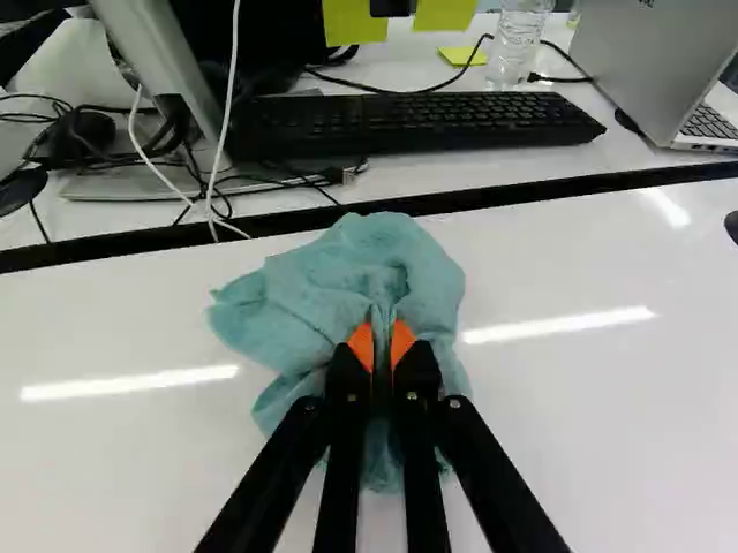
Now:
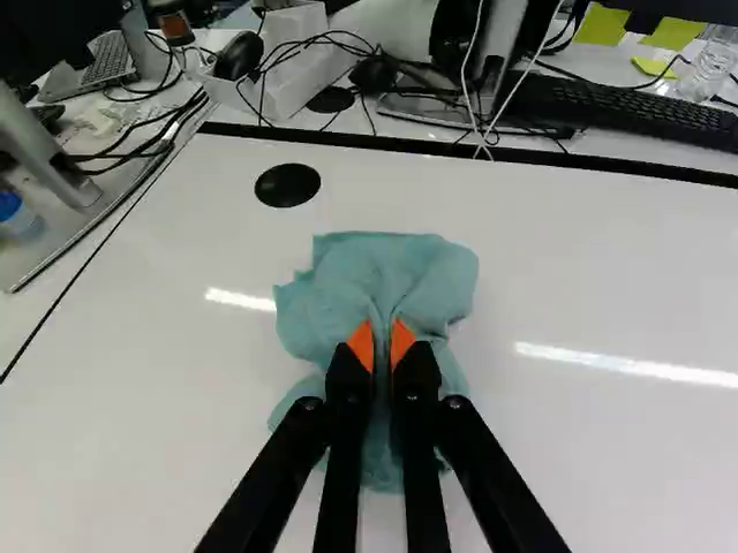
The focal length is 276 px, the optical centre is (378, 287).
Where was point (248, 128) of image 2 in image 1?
out of view
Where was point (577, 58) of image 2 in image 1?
[373, 62]
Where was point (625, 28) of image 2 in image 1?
[372, 14]
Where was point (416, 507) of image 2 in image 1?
on the gripper
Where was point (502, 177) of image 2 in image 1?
[236, 272]
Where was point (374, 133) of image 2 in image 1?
[46, 240]
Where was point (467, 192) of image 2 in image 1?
[171, 318]
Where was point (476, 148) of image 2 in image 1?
[208, 225]
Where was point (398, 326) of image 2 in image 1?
moved
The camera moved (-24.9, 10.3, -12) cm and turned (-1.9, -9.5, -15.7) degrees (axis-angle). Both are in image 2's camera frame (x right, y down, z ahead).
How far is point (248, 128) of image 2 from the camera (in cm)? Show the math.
Match in image 1: out of view, so can't triangulate
Depth by eye: about 44.5 cm
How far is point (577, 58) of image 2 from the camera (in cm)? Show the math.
Match in image 1: (373, 62)
Lens distortion: too large to triangulate
Depth by eye: about 57.5 cm
